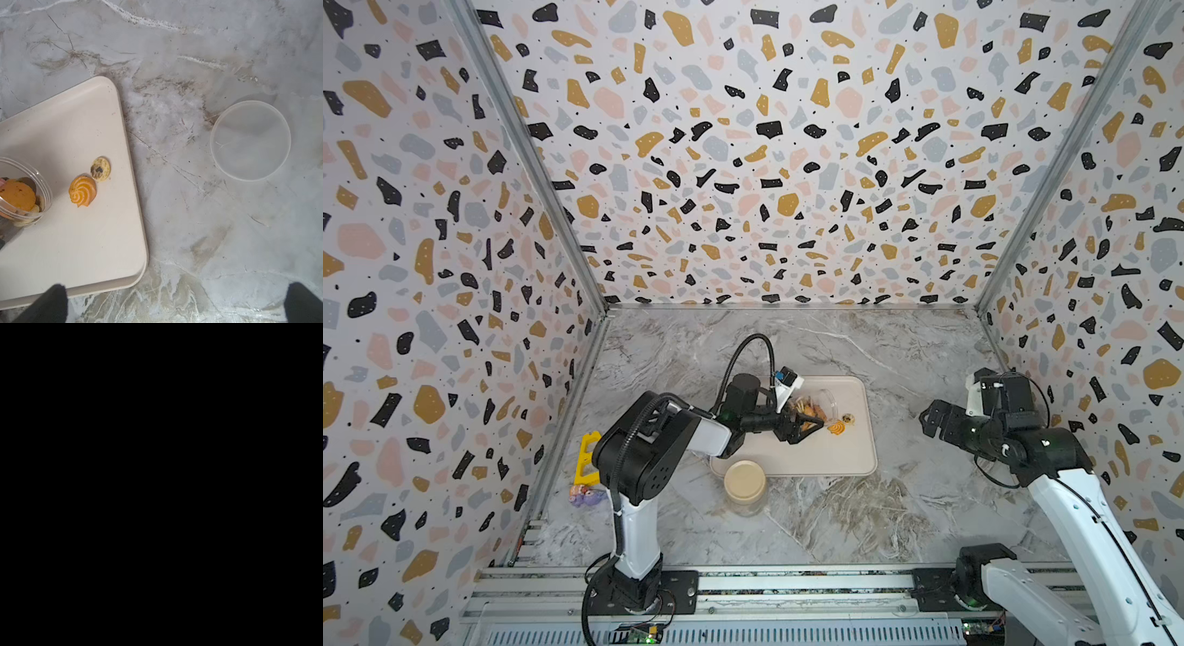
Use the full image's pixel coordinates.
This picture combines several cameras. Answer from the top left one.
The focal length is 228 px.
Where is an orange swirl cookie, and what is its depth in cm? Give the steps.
Pixel: (84, 191)
Edges: (73, 202), (92, 178)
Apparent size = √((92 − 73)² + (202 − 178)²) = 31 px
Actual size ≈ 4.0 cm
Distance = focal length × actual size ÷ apparent size = 228 × 4.0 ÷ 31 = 29.4 cm
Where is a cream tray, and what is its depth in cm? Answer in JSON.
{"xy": [67, 246], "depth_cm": 32.2}
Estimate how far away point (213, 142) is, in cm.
27.4
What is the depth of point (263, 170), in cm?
25.2
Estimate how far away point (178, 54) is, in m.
0.302
